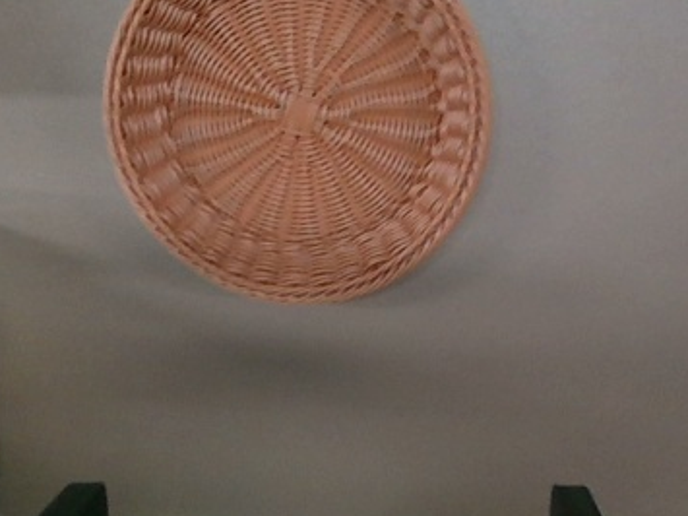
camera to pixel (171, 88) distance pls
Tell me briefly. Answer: Around 60.6 cm.
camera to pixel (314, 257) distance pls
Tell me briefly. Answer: Around 62.3 cm.
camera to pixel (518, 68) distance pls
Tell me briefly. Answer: Around 60.2 cm.
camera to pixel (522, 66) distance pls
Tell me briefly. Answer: Around 60.2 cm.
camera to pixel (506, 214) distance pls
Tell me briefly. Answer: Around 63.1 cm.
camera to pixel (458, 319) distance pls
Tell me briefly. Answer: Around 65.5 cm.
